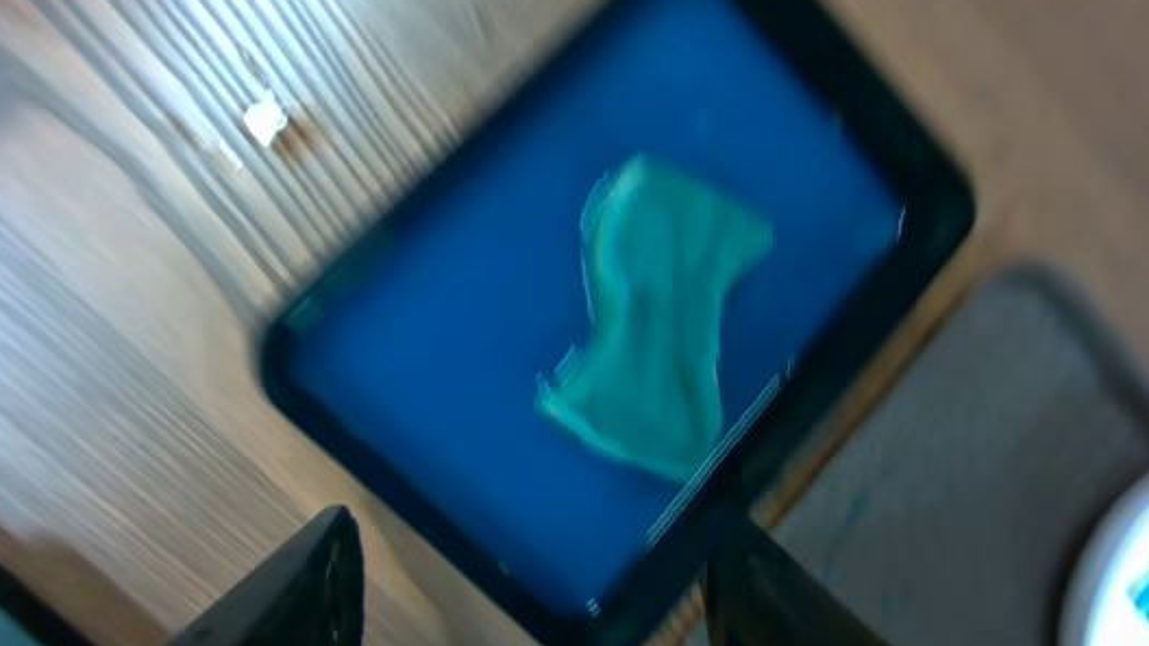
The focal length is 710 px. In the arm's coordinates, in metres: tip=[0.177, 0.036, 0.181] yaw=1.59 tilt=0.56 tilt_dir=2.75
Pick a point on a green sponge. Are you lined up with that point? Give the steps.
Green sponge: at (675, 240)
Spot straight below the gripper: (412, 397)
Offset right in the image ≈ 0.102 m
Offset up in the image ≈ 0.065 m
Image right, in the arm's axes = (cos(yaw), sin(yaw)) = (cos(1.59), sin(1.59)) = (-0.019, 1.000)
Image up, in the arm's axes = (-sin(yaw), cos(yaw)) = (-1.000, -0.019)
Move = offset right · image right + offset up · image up = 0.102 · (-0.019, 1.000) + 0.065 · (-1.000, -0.019) = (-0.067, 0.101) m
Goal = tip + move = (0.177, 0.036) + (-0.067, 0.101) = (0.110, 0.137) m
Length of the move = √((-0.067)² + 0.101²) = 0.121 m
Lined up (within 0.02 m)? 0.121 ≥ 0.02, so no
